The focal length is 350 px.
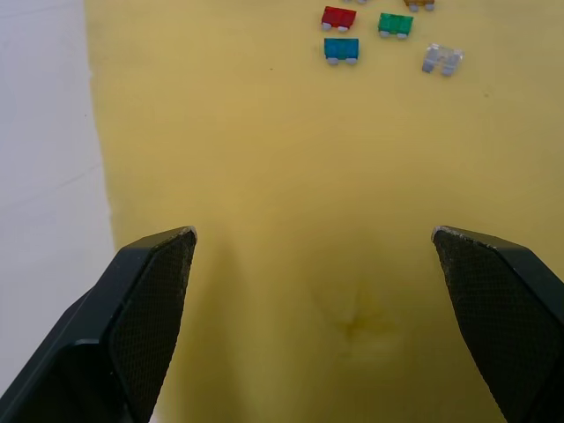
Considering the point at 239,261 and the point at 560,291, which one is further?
the point at 239,261

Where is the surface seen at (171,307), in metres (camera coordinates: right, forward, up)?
(-0.026, 0.081, -0.023)

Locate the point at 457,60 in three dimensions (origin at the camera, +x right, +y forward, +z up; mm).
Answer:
(87, 170, 75)

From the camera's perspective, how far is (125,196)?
136 mm

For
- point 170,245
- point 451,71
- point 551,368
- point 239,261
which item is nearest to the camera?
point 551,368

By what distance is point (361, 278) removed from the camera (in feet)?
0.354

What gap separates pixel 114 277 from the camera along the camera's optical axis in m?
0.065

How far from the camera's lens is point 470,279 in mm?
83

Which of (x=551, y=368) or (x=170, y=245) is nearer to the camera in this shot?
(x=551, y=368)

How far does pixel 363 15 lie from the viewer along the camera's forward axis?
201 millimetres

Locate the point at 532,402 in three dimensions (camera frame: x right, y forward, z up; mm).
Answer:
(46, 62, -35)

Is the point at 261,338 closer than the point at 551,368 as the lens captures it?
No

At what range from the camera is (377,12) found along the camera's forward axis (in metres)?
0.201

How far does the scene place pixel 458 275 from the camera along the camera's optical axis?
0.292 ft

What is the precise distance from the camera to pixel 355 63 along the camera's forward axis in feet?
0.599

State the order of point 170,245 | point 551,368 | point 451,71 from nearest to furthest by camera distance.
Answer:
point 551,368 < point 170,245 < point 451,71

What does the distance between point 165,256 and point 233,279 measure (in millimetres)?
37

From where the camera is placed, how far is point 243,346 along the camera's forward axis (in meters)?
0.099

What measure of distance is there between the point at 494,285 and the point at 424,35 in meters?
0.165

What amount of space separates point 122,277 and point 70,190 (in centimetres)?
9.9

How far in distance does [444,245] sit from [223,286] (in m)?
0.067

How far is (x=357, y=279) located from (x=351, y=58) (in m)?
0.127
